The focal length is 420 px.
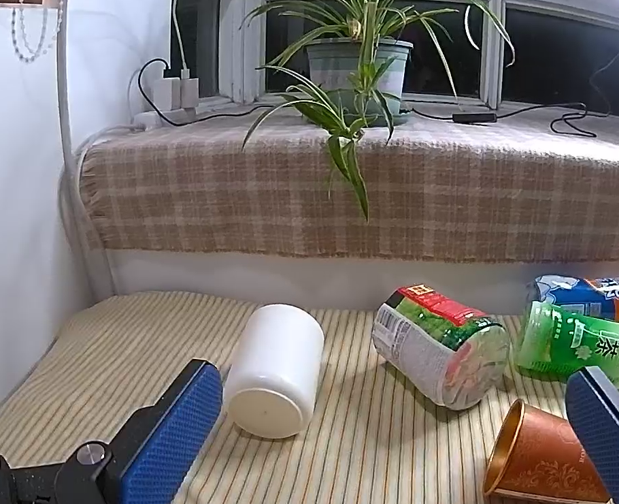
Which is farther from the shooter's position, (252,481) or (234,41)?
(234,41)

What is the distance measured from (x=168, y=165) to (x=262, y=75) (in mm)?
816

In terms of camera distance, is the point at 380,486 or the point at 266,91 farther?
the point at 266,91

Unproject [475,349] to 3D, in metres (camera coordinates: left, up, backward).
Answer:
(-0.124, -0.075, -0.294)

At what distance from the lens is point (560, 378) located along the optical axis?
1.120 ft

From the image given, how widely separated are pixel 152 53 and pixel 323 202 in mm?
474

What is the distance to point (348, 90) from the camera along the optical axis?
0.519 metres

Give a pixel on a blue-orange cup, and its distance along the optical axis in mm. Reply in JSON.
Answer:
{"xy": [585, 290], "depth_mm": 373}

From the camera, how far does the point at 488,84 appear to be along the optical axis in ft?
3.447

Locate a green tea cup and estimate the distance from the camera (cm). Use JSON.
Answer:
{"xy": [578, 341], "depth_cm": 31.3}

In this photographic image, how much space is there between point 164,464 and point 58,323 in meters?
0.525

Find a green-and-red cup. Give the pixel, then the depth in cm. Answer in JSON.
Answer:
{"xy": [443, 352], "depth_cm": 29.5}

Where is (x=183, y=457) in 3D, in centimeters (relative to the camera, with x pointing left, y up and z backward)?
(3.2, -4.8, -8.9)

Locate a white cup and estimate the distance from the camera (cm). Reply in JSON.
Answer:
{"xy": [273, 380], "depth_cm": 29.4}

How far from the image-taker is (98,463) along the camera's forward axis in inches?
2.76

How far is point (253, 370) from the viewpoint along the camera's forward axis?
0.987ft

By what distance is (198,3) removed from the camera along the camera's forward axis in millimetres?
931

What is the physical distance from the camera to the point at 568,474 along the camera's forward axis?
195 millimetres

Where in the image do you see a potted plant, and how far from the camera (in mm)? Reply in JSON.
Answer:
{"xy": [358, 72], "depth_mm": 389}

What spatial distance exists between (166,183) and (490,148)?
374 millimetres

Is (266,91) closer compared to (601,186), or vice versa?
(601,186)

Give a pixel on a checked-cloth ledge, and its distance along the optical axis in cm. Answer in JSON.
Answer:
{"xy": [422, 192], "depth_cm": 43.4}

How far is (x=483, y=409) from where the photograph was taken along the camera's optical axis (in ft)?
1.055
